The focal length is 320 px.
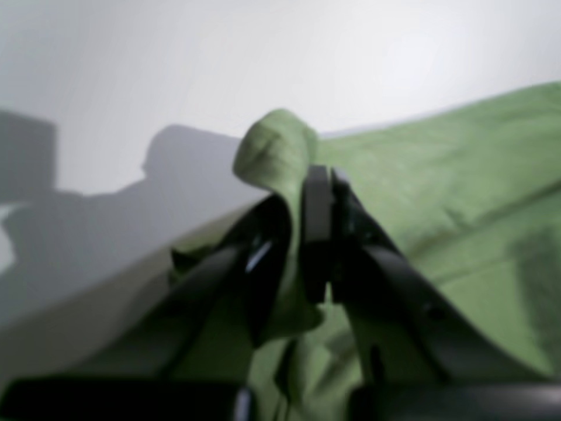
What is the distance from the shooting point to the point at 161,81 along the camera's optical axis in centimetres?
18.2

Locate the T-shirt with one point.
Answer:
(459,176)

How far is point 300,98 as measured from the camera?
207 millimetres

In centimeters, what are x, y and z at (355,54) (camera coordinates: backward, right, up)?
(-22.2, 5.3, 11.1)

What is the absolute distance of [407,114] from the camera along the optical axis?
0.751 feet

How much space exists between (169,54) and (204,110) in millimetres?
35

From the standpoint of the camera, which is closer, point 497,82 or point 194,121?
point 194,121

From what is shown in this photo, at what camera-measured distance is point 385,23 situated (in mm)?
233

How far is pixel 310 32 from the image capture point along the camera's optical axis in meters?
0.21

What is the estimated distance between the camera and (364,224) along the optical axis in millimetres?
89

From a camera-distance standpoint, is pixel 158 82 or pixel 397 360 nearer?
pixel 397 360

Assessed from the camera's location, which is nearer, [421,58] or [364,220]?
[364,220]

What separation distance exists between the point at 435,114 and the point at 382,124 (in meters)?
0.05

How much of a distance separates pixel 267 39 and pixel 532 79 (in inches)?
9.83

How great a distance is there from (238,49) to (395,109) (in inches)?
4.59

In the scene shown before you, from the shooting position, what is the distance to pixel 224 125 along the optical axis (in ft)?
0.63

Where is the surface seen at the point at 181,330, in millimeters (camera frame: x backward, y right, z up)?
(-59, -18, -22)

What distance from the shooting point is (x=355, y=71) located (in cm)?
22.1
